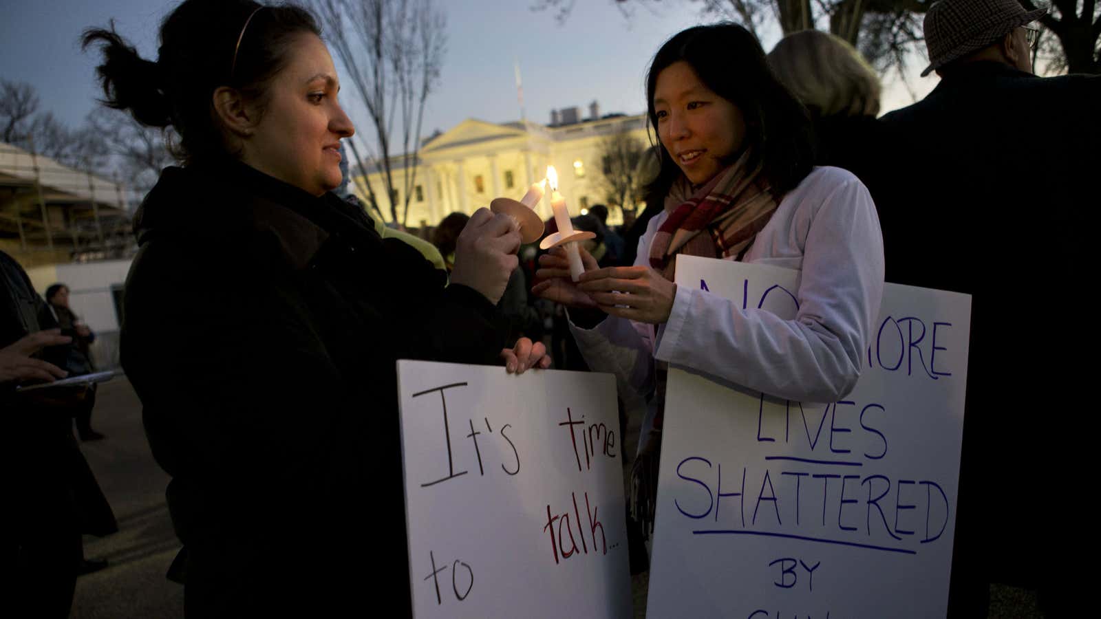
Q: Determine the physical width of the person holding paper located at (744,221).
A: 0.49 metres
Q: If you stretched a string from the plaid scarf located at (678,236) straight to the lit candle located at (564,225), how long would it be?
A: 0.29 metres
